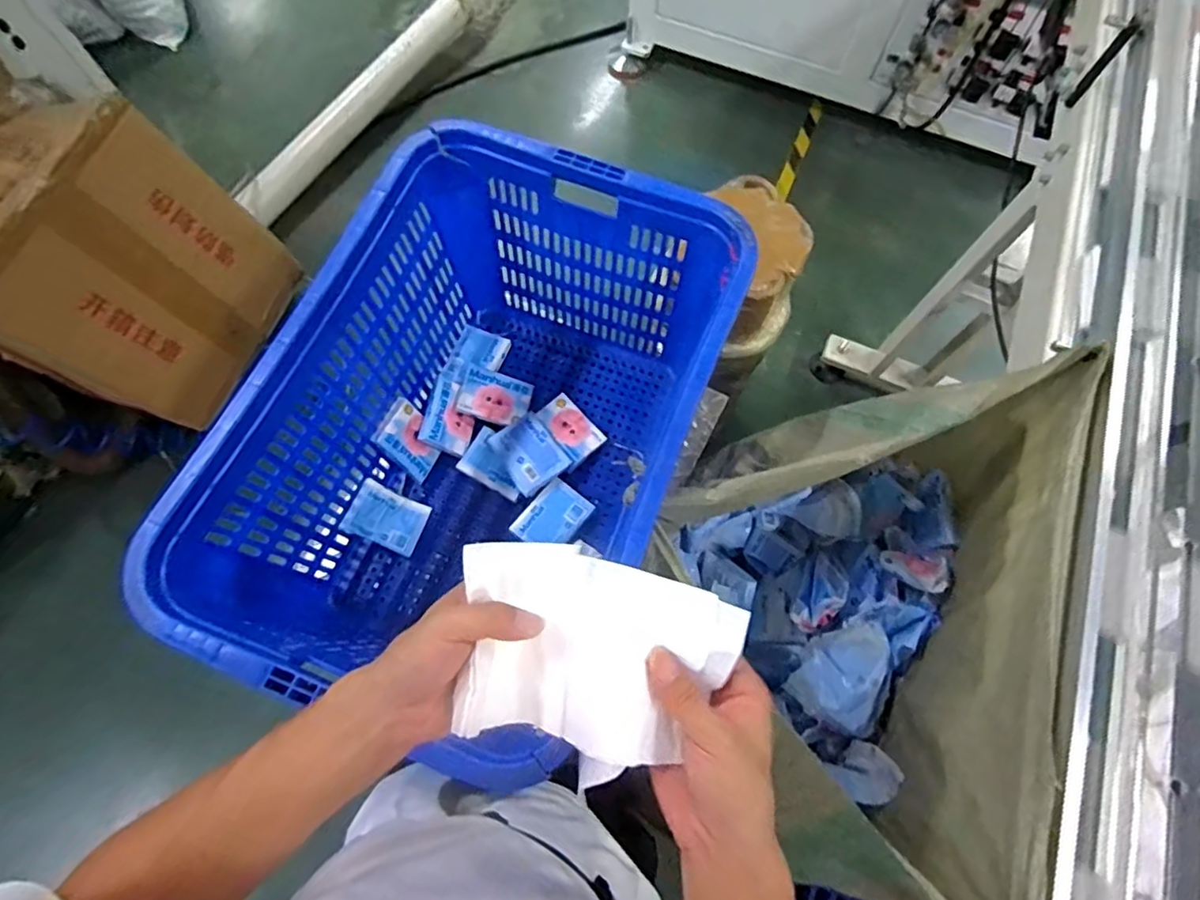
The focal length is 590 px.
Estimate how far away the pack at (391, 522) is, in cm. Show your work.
Edges: (351, 502), (420, 536)
Actual size ≈ 12.2 cm
Size in pixels = √((420 − 351)² + (536 − 502)²) = 77 px
Distance = focal length × actual size / size in pixels = 590 × 12.2 / 77 = 93.5 cm
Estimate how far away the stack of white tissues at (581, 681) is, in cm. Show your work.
Edges: (463, 668), (734, 666)
Actual size ≈ 17.5 cm
Size in pixels = √((734 − 463)² + (668 − 666)²) = 271 px
Distance = focal length × actual size / size in pixels = 590 × 17.5 / 271 = 38.1 cm
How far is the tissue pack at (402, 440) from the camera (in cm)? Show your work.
Edges: (383, 417), (436, 460)
Actual size ≈ 11.1 cm
Size in pixels = √((436 − 383)² + (460 − 417)²) = 68 px
Distance = focal length × actual size / size in pixels = 590 × 11.1 / 68 = 96.3 cm
